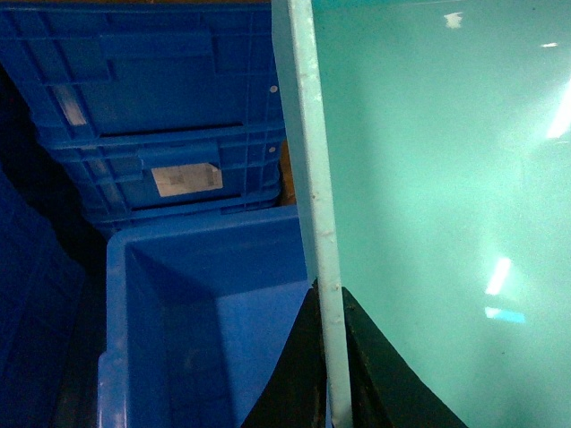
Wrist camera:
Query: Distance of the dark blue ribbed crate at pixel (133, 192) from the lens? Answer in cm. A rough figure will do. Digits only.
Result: 52
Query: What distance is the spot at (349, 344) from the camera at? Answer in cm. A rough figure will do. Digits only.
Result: 8
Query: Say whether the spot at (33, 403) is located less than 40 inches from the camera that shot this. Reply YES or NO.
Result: YES.
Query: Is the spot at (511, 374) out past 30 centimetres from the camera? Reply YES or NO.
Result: NO.
